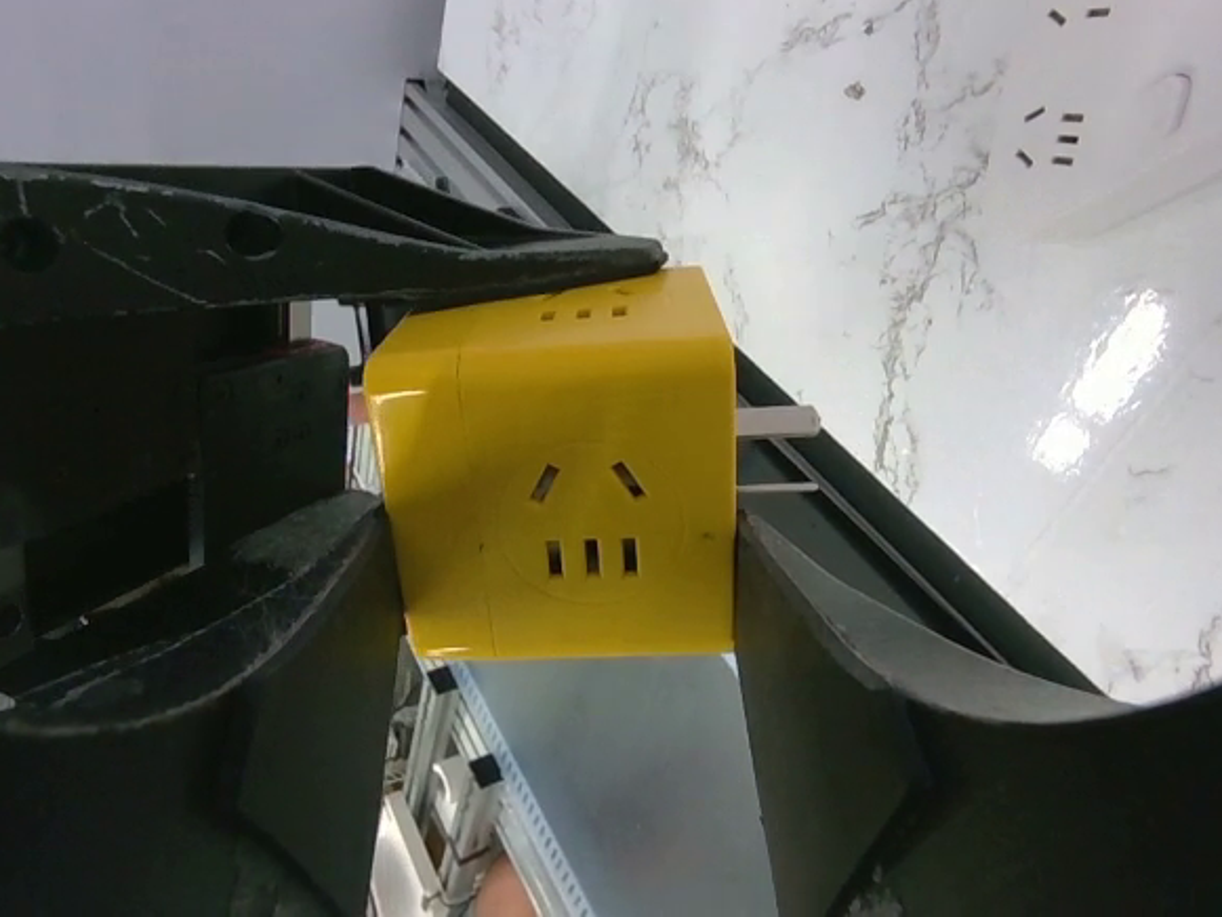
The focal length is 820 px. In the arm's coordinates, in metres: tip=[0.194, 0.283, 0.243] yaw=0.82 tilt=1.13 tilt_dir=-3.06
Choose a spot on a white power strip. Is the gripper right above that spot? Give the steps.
White power strip: at (1130, 97)
Where the gripper would land: (572, 528)
Error right in the picture ≈ -0.001 m
Error up in the picture ≈ 0.089 m
Picture right, in the arm's axes = (cos(yaw), sin(yaw)) = (cos(0.82), sin(0.82)) = (0.682, 0.731)
Picture up, in the arm's axes = (-sin(yaw), cos(yaw)) = (-0.731, 0.682)
Move = error right · picture right + error up · picture up = -0.001 · (0.682, 0.731) + 0.089 · (-0.731, 0.682) = (-0.066, 0.060) m
New position = tip + move = (0.194, 0.283) + (-0.066, 0.060) = (0.128, 0.343) m
Length of the move = √((-0.066)² + 0.060²) = 0.089 m
Lined up (within 0.02 m)? 0.089 ≥ 0.02, so no
